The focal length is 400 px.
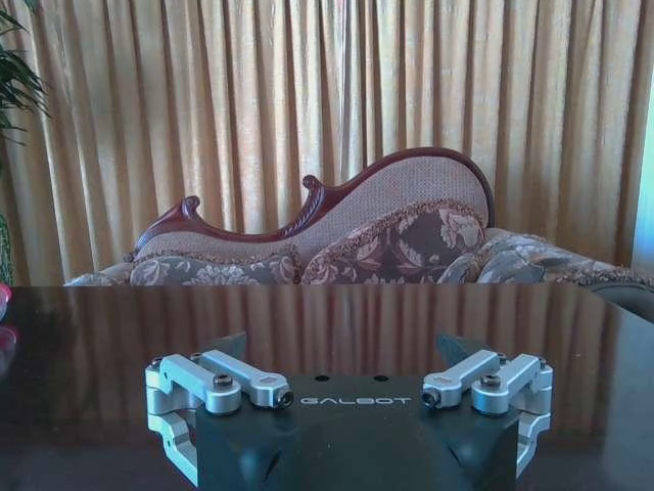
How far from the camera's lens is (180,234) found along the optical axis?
1.838 meters

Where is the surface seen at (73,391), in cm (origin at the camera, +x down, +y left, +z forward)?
(13.1, 22.7, 36.1)

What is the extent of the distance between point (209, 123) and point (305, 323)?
2.102 m

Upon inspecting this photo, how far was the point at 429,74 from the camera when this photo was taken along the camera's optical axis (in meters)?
2.209

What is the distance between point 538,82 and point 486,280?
1681mm

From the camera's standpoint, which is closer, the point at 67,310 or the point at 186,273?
the point at 67,310

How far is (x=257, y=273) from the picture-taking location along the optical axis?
1.624 metres

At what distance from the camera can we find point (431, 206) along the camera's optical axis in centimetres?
154.7

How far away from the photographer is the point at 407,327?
483 millimetres

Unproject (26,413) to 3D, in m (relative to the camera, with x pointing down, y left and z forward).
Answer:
(0.138, 0.247, 0.330)

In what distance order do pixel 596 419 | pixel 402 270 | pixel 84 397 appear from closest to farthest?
pixel 596 419, pixel 84 397, pixel 402 270

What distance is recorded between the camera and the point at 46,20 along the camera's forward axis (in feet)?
7.373

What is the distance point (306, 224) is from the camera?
1.846 metres

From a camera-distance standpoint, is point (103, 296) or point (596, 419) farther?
point (103, 296)

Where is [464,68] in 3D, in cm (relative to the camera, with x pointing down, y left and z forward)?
(-99.3, -78.4, 218.9)

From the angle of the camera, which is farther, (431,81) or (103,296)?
(431,81)

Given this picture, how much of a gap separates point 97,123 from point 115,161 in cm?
23.7

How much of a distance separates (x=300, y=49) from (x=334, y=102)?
13.37 inches

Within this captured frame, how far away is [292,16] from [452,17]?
2.862 feet

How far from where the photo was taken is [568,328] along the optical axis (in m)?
0.466

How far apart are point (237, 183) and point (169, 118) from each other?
0.548 m

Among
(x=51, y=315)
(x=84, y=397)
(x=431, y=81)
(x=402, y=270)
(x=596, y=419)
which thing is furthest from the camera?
(x=431, y=81)

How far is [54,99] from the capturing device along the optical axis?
2325 millimetres
